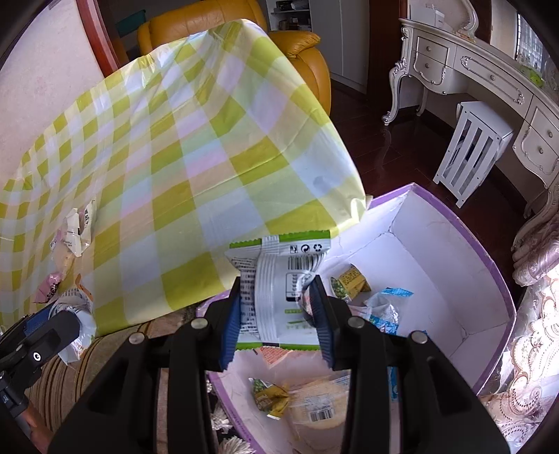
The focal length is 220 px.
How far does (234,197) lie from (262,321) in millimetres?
151

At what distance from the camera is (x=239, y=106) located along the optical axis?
270 mm

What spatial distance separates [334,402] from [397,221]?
26.9 centimetres

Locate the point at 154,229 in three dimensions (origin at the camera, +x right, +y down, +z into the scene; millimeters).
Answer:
(-140, -1, 215)

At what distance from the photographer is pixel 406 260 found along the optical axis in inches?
11.72

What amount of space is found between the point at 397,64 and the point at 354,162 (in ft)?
2.31

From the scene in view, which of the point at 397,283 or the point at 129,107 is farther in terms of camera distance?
the point at 129,107

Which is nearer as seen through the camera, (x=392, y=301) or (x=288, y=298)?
(x=288, y=298)

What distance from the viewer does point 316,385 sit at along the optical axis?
20.3cm

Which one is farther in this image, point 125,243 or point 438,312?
point 438,312

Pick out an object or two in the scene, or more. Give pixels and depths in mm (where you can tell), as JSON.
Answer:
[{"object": "green-trimmed white snack packet", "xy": [279, 279], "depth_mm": 96}, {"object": "orange armchair", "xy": [201, 17]}, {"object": "white stool", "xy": [471, 149]}, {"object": "white dresser", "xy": [489, 87]}]

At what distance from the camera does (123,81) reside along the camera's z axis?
1.218ft

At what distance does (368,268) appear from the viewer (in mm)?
300

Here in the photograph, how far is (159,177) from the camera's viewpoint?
0.860ft

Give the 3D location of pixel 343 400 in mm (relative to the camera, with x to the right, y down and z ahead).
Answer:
(73, 192, 178)

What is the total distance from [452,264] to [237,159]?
32.3 cm

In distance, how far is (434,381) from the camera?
1.74 inches

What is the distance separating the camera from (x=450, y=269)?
231mm
